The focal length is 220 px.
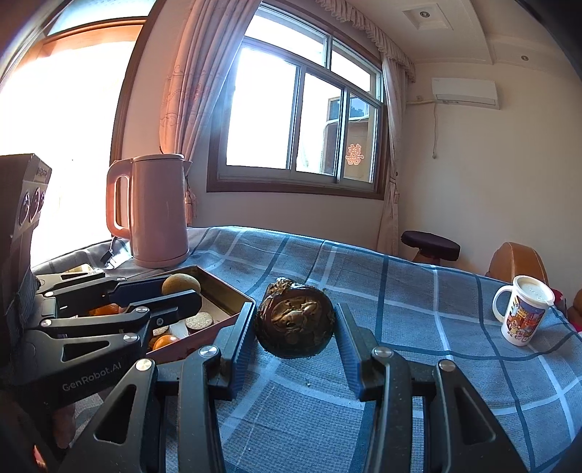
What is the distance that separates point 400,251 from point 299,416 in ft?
8.112

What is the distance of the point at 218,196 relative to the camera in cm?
118.3

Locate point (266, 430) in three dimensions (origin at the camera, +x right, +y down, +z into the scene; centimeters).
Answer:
(-2.2, 14.5, 13.6)

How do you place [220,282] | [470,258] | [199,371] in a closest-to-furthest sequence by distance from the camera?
[199,371], [220,282], [470,258]

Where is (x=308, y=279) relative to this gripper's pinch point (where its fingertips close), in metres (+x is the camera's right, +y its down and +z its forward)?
(0.025, 0.015, 0.257)

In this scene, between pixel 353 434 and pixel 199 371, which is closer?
pixel 199 371

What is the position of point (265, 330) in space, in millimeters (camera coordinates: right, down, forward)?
(-14, 40, 106)

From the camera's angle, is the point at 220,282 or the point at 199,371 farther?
the point at 220,282

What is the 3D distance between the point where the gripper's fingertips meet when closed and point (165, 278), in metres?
0.103

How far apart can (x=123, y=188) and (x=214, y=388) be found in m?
1.162

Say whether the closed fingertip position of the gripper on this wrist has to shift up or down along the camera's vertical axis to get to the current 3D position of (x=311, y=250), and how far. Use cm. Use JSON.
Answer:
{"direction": "up", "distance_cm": 3.7}

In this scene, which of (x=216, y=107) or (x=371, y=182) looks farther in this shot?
(x=371, y=182)

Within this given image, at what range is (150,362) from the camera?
0.214 ft

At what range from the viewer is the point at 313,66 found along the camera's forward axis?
129.6 cm

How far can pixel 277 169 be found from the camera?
1.437 meters

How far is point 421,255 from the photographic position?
1.837 meters

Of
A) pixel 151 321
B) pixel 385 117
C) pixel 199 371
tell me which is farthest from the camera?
pixel 385 117

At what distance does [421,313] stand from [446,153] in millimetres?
2380

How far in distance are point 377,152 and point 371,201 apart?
52.8cm

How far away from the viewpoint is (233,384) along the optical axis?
0.222 ft

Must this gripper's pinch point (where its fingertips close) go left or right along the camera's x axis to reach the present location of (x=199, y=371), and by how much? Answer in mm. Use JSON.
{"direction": "left", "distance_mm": 34}

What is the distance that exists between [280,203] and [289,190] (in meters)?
0.108

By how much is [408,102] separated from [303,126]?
1.614 metres

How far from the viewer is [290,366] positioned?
0.211 metres

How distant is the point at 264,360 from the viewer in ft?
0.703

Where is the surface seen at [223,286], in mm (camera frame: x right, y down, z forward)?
(-94, 48, 285)

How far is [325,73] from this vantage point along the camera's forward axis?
1.383 metres
